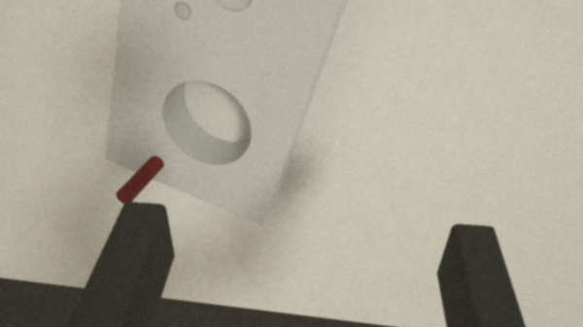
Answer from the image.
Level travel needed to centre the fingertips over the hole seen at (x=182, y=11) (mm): 84
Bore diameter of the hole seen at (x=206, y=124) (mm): 46
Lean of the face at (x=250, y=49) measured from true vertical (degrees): 90
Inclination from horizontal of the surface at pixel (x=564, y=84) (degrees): 0
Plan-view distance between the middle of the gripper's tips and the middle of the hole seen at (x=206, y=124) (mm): 81
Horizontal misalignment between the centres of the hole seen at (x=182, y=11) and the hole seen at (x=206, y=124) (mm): 55
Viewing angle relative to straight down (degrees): 37
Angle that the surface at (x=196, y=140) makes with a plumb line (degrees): 0
